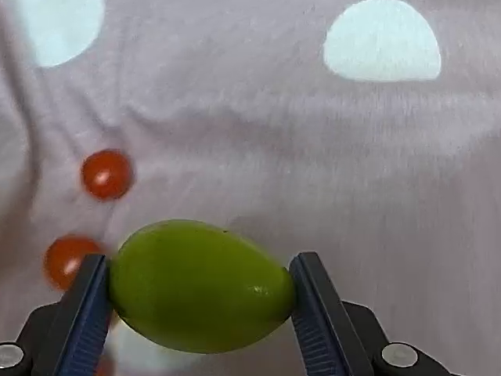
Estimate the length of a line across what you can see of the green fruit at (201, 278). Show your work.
Actual size: about 3.2 cm
Endpoints: (199, 353), (204, 223)
Size in pixels = sqrt((204 - 199)^2 + (353 - 223)^2) = 130 px
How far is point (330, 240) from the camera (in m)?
0.21
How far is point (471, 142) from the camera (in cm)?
19.8
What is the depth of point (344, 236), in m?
0.21
